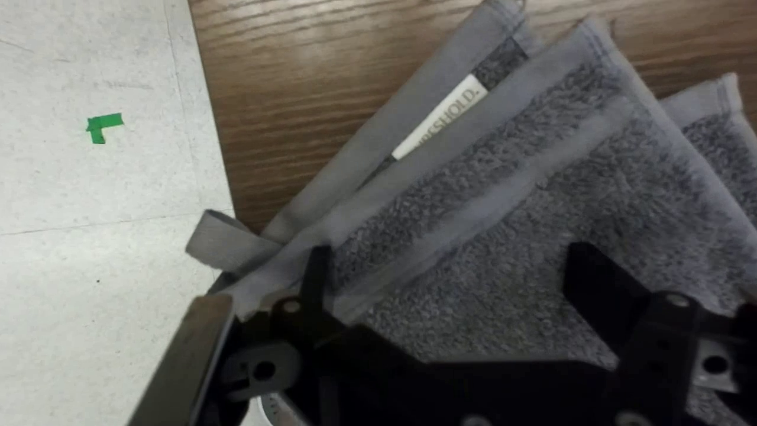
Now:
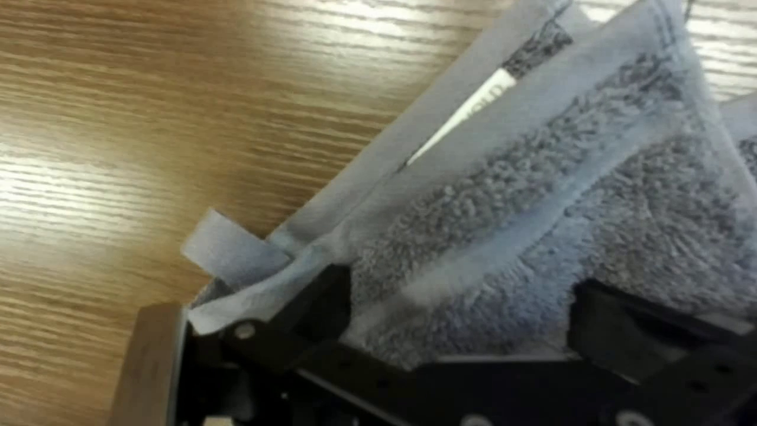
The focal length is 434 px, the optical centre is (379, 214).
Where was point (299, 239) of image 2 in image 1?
moved
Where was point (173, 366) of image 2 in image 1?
on the gripper
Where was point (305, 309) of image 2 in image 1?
on the gripper
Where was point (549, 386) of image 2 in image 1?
on the gripper
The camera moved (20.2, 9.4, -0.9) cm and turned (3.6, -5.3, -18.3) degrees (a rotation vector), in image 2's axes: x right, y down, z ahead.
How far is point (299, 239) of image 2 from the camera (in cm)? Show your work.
In image 1: it moved, so can't triangulate
Estimated depth ≈ 15.7 cm
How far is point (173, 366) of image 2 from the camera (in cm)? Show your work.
In image 1: it moves with the camera, so can't triangulate
Estimated depth ≈ 9.0 cm
